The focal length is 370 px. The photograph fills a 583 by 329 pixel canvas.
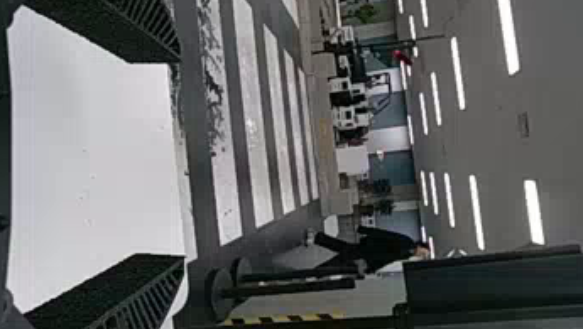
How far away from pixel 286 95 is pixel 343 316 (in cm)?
329.5

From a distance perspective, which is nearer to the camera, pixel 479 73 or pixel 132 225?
pixel 132 225

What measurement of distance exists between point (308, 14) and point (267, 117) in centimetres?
362.2

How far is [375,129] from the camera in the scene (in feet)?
46.129

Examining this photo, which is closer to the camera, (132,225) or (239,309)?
(132,225)

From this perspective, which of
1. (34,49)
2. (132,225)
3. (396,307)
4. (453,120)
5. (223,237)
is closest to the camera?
(34,49)

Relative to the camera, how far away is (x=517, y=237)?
4283mm

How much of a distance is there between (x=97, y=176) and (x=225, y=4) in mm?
3006

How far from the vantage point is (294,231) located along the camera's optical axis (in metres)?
4.602

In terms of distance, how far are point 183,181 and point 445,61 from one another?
21.271 feet

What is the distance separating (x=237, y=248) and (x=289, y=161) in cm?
208.7

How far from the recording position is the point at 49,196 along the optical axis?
0.430 metres

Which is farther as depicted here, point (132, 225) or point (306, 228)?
point (306, 228)

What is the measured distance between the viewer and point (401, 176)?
14245mm

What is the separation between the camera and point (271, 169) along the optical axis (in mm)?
3885

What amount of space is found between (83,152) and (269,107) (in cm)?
367.4

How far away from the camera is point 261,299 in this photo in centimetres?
295.5

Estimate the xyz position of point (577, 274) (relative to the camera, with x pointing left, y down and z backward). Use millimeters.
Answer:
(-1105, 427, -1341)

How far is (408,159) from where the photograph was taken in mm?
14079

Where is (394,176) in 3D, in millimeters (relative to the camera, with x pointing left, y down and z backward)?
(-4091, 465, -14303)

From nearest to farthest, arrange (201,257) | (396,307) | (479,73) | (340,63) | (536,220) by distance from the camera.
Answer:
(396,307) → (201,257) → (536,220) → (479,73) → (340,63)

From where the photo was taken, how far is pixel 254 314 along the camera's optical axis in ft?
8.086

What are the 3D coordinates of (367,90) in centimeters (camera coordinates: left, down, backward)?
(-227.7, -222.5, -1078.7)
